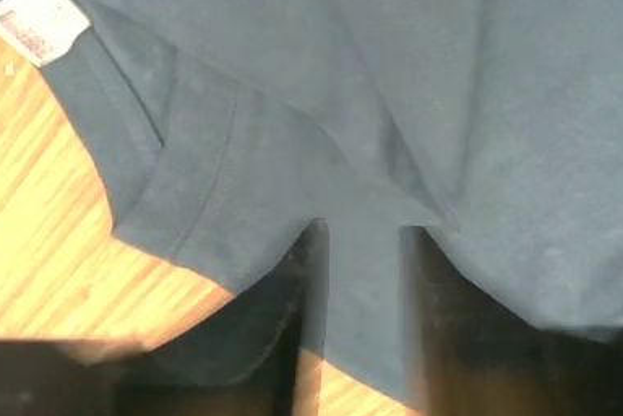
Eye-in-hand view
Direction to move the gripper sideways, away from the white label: right.
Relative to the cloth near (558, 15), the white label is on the left in the image.
